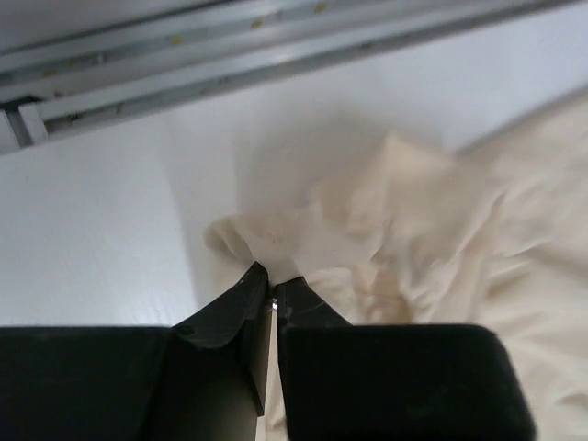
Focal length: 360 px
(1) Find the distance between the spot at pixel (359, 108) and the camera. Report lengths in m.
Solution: Approx. 0.239 m
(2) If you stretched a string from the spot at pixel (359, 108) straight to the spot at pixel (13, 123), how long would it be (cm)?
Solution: Approx. 22.1 cm
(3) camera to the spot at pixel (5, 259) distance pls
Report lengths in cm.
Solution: Approx. 22.2 cm
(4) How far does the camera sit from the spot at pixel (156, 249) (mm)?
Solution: Approx. 237 mm
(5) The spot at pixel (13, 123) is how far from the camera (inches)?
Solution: Approx. 8.8 in
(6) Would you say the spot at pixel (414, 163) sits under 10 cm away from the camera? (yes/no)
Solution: No
